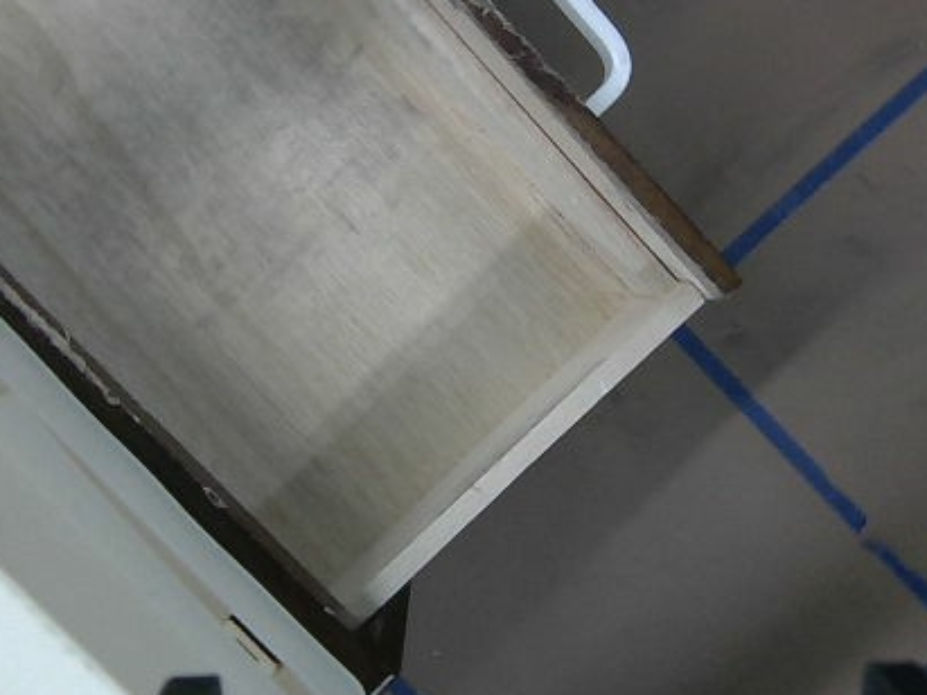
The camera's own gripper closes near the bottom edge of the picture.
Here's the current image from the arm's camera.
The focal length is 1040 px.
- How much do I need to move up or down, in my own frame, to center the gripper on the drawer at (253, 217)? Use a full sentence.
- Relative to where the jaws point in the wrist view, the drawer at (253, 217) is 7.0 centimetres up.
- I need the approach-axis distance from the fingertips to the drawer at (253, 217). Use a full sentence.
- The gripper's remaining advance to be level with the drawer at (253, 217) is 26.4 centimetres.
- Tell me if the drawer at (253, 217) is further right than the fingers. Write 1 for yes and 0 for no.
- 0
